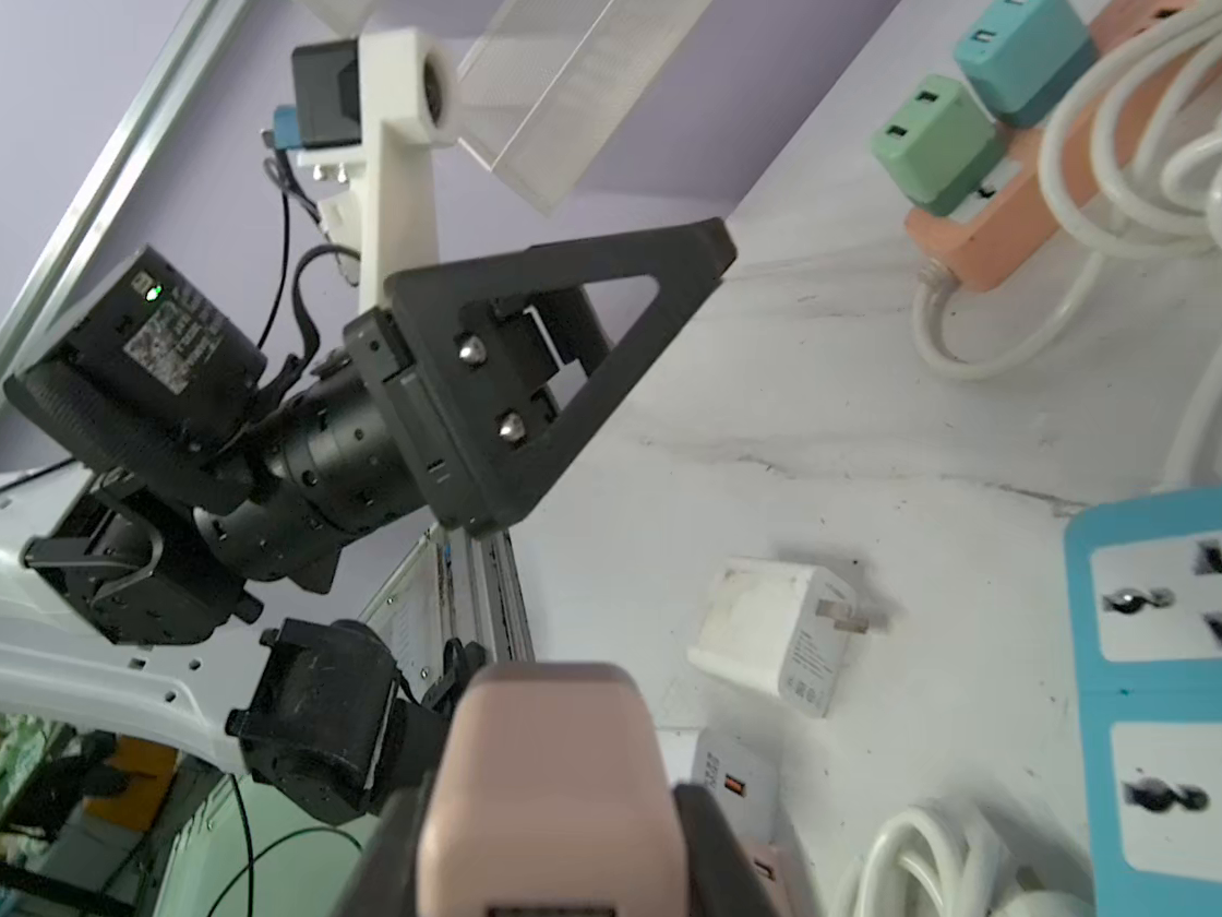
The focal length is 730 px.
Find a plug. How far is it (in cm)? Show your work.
Position in the image: (939, 141)
Edge pixels: (901, 106), (979, 184)
Size in pixels = √((979 − 901)² + (184 − 106)²) = 110 px
Real size ≈ 5.1 cm
Distance = focal length × real size / size in pixels = 730 × 5.1 / 110 = 33.8 cm
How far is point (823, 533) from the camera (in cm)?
35.6
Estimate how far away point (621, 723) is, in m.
0.087
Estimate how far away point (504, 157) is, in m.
0.469
